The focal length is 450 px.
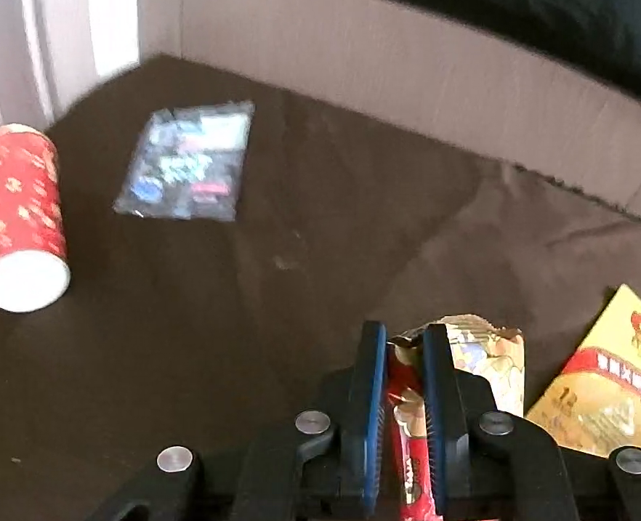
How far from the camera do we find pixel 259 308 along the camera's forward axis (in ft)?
0.769

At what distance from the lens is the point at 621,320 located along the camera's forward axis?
238 mm

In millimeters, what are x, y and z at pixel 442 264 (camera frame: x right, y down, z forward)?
(74, 3, 265)

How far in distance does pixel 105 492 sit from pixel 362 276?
18.0cm

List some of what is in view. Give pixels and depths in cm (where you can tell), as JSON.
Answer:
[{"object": "dark clear-plastic wrapper", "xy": [190, 163]}, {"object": "brown table", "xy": [182, 345], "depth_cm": 21.6}, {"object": "red paper cup", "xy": [15, 211], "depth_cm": 19.1}, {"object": "yellow packet", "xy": [626, 385], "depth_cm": 20.6}]

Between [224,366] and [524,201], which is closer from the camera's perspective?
[224,366]

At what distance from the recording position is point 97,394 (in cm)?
19.2

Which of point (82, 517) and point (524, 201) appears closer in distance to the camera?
point (82, 517)

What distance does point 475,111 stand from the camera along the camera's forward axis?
0.324m

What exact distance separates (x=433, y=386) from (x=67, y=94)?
1.314 ft

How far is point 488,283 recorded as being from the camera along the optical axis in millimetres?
259

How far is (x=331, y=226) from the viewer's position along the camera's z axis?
27.6 cm

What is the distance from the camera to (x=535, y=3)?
22.9cm

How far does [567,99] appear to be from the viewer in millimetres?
282

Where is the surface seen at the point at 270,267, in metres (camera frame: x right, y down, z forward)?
(-0.028, 0.004, 0.252)

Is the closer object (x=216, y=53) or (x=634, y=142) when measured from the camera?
(x=634, y=142)

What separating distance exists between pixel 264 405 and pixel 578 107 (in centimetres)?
29.7

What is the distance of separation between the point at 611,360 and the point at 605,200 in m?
0.174
